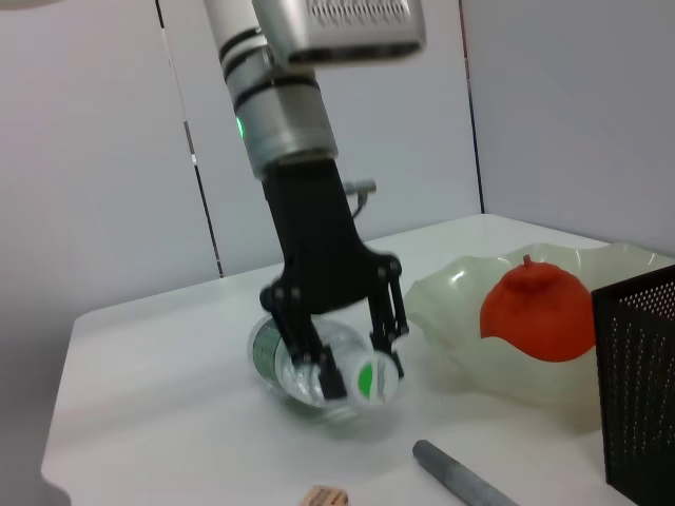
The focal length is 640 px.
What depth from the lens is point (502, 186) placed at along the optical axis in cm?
90.7

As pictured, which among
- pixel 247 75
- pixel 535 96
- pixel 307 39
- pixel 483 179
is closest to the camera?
pixel 307 39

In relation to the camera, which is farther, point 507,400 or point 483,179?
point 483,179

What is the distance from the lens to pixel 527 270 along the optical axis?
47.7cm

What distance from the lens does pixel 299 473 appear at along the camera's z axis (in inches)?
15.56

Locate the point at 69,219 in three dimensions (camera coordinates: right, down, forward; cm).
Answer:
(-34.5, -4.4, 80.8)

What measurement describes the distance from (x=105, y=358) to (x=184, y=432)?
21.3 cm

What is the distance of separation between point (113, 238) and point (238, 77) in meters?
0.530

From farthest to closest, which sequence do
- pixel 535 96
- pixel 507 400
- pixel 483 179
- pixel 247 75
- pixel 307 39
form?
pixel 483 179 → pixel 535 96 → pixel 507 400 → pixel 247 75 → pixel 307 39

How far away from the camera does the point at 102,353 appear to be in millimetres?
659

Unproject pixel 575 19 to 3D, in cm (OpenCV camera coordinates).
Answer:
(24.9, -25.5, 69.8)

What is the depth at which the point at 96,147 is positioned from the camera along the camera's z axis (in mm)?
801

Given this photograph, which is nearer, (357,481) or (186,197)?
(357,481)

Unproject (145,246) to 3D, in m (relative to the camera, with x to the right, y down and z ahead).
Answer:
(-0.263, -0.011, 0.843)

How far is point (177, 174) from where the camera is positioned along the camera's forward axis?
2.768 feet

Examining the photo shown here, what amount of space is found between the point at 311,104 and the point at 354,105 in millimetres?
533

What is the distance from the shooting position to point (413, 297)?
50.8 centimetres

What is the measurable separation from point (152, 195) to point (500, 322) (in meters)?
0.532

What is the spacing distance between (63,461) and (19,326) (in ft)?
1.365

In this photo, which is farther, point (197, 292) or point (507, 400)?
point (197, 292)

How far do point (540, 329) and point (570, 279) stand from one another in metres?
0.048

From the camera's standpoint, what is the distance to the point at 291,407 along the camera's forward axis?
48.0cm

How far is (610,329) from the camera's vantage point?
0.998ft
